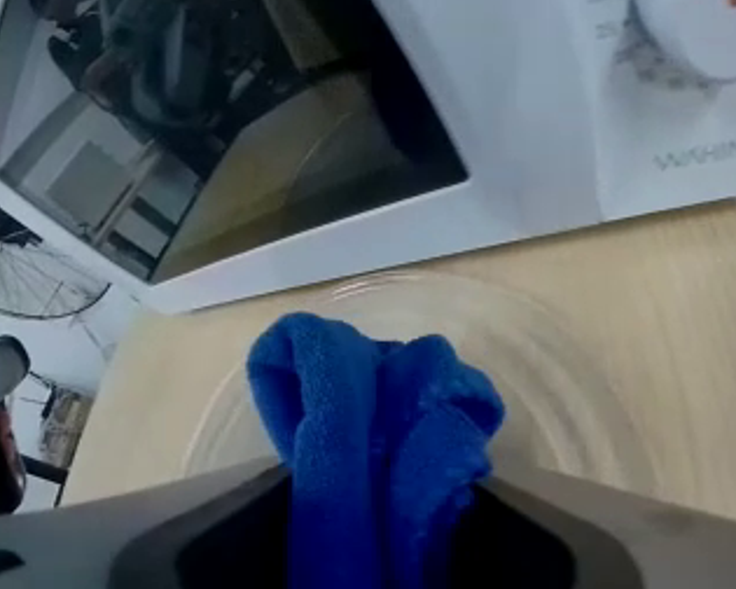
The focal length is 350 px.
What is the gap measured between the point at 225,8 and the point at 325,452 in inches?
5.05

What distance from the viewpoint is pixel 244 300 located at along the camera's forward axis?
10.96 inches

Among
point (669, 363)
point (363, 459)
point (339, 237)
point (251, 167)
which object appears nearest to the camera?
point (363, 459)

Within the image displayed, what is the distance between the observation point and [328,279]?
0.678 ft

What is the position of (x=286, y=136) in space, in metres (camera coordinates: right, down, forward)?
(-0.032, -0.062, 0.130)

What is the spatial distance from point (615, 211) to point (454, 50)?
0.291ft

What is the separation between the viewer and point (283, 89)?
0.368 feet

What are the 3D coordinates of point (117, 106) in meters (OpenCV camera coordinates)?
(-0.108, -0.081, 0.124)

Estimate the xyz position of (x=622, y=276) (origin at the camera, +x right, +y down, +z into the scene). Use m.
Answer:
(0.106, -0.007, 0.128)

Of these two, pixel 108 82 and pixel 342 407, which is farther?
pixel 108 82

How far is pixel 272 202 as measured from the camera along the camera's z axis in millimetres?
163

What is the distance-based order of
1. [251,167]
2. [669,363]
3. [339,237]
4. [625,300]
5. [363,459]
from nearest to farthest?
1. [363,459]
2. [669,363]
3. [625,300]
4. [251,167]
5. [339,237]

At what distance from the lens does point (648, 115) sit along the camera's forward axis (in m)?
0.09

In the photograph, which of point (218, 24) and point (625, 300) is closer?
point (218, 24)

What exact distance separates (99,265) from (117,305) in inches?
97.65

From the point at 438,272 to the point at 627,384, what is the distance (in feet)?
0.34

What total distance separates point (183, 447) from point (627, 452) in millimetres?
258

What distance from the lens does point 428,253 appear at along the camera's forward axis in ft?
0.55

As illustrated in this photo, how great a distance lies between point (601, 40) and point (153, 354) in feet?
1.33

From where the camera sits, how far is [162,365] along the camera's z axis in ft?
1.00

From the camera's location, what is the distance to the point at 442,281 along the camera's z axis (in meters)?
0.18

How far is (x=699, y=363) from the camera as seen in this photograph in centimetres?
9.6

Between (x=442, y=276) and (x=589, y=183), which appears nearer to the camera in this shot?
(x=589, y=183)
